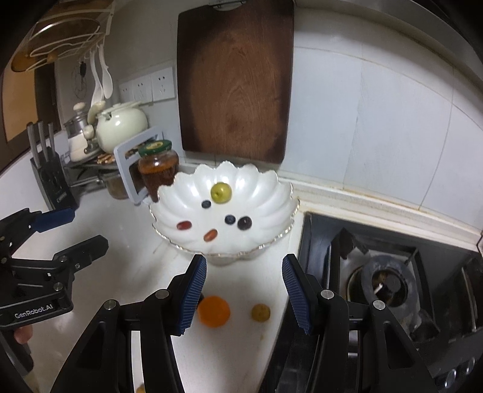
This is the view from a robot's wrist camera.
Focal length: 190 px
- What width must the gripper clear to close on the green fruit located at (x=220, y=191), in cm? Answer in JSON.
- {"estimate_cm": 4.7}
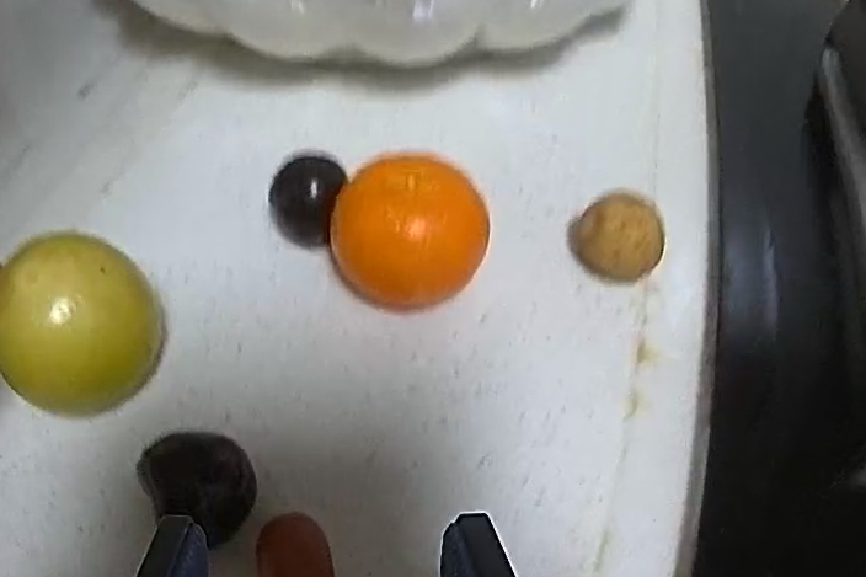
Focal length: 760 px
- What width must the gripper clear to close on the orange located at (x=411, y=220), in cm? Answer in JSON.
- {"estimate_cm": 4.3}
